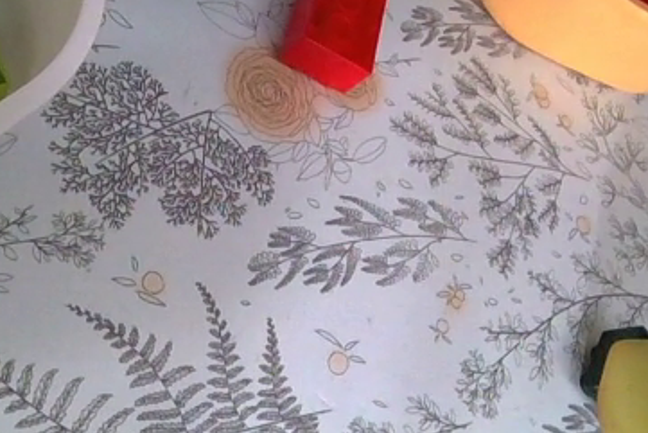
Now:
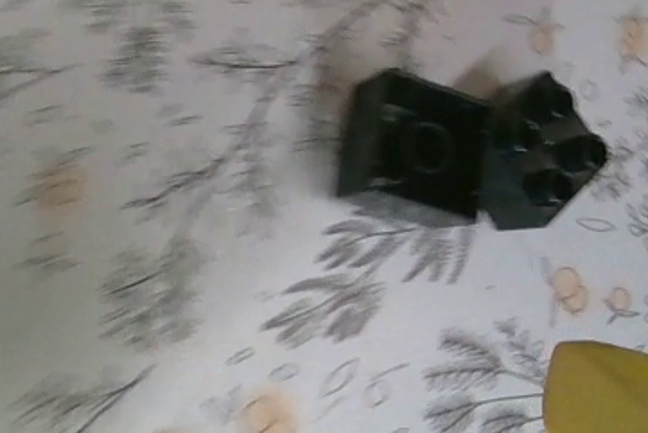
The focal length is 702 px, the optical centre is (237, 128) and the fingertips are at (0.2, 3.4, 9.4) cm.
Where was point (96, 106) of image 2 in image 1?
[479, 268]
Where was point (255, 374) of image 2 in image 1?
out of view
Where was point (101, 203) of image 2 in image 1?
[470, 319]
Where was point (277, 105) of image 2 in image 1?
[561, 320]
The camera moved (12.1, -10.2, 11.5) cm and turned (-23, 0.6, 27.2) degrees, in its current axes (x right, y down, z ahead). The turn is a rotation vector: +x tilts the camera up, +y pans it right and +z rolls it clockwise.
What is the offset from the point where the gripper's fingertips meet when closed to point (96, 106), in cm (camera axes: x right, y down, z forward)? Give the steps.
In image 1: (479, 268)
Lens distortion: small
Without the rotation = (479, 268) rotated by (23, -0.6, -27.2) degrees = (450, -137)
Disparity in x = 450 - 96 = 354 px
Pixels from centre = 450 - 237 = 213 px
Depth = (focal length * move right - pixels from centre * move ahead) / disparity = (702 * 12.1 - 213 * 11.5) / 354 = (8494.2 - 2449.5) / 354 = 6044.7 / 354 = 17.1 cm
Right of the camera = (x - centre x) * depth / focal length = (96 - 237) * 17.1 / 702 = -3.4 cm
Down from the camera = (y - centre y) * depth / focal length = (106 - 128) * 17.1 / 702 = -0.5 cm
Offset = (right, down, depth) - fingertips = (-3.4, -0.5, 17.1) - (0.2, 3.4, 9.4) = (-3.6, -3.9, 7.7) cm
Between the fingers? no
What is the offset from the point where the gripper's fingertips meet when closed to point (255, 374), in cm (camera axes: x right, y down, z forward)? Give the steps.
In image 1: out of view, so can't triangulate
Estimated depth ~ 16.8 cm
Right of the camera = (x - centre x) * depth / focal length = (255 - 237) * 16.8 / 702 = 0.4 cm
Down from the camera = (y - centre y) * depth / focal length = (374 - 128) * 16.8 / 702 = 5.9 cm
Offset = (right, down, depth) - fingertips = (0.4, 5.9, 16.8) - (0.2, 3.4, 9.4) = (0.2, 2.5, 7.4) cm
Between the fingers? no
